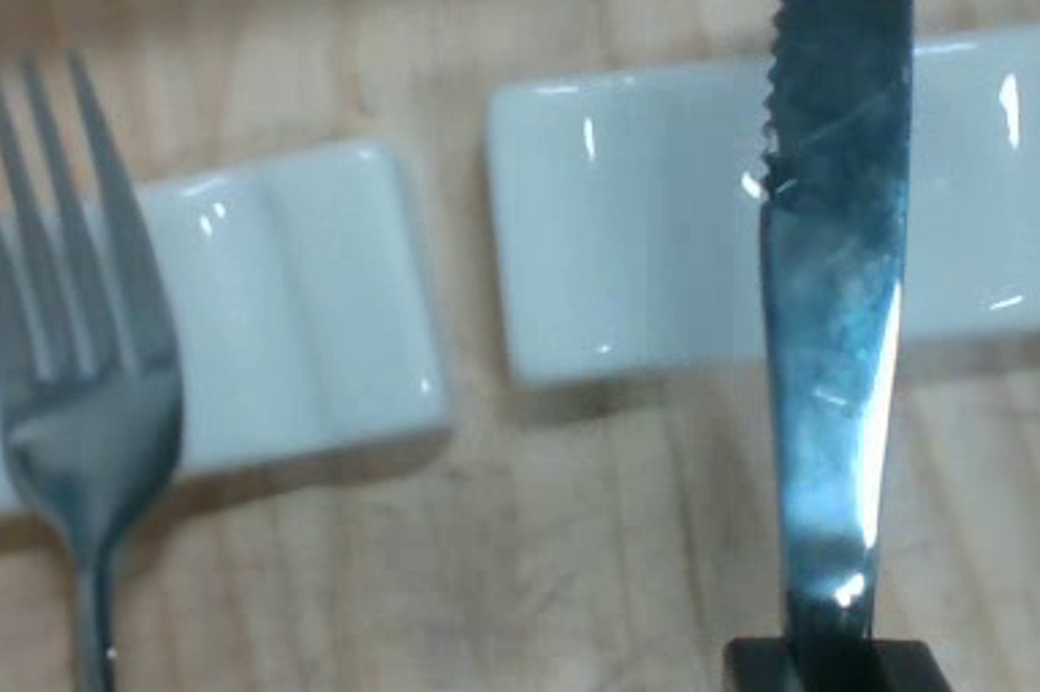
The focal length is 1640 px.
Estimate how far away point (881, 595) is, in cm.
25.8
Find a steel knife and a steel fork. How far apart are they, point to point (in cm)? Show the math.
Steel knife: at (832, 305), depth ≈ 17.6 cm
Steel fork: at (71, 386), depth ≈ 24.4 cm
Gap in the image plane ≈ 10.2 cm
Depth gap = 24.4 - 17.6 = 6.8 cm
Straight-line distance = √(gap in the image plane² + depth gap²) = √(10.2² + 6.8²) = 12.3 cm
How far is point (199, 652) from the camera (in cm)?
26.4
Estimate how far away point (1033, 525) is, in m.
0.257
